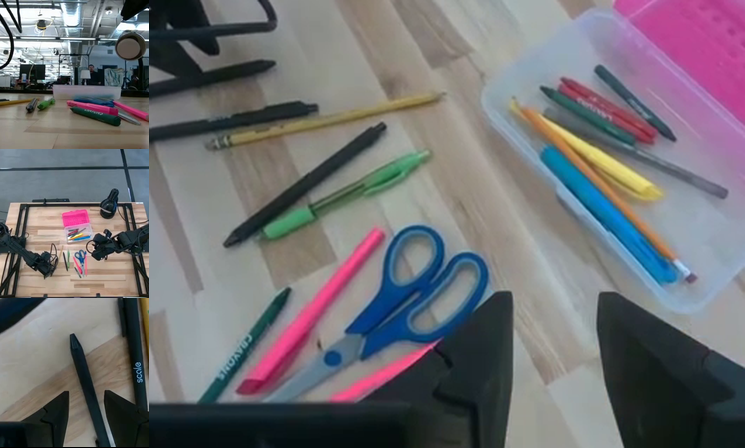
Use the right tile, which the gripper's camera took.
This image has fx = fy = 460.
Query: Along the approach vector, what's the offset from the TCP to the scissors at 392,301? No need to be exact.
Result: About 18 cm.
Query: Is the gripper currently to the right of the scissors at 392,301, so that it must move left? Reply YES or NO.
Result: YES.
